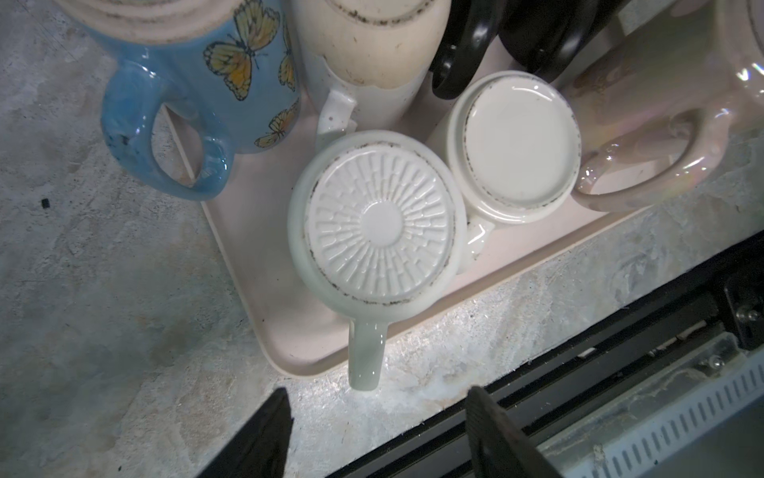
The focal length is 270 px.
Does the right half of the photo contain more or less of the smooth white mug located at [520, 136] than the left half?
More

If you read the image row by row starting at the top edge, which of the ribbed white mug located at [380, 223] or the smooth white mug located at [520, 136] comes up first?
The smooth white mug

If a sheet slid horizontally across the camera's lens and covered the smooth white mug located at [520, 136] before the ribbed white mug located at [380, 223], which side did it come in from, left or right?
Right

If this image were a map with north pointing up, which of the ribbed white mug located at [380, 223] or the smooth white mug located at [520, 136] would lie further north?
The smooth white mug

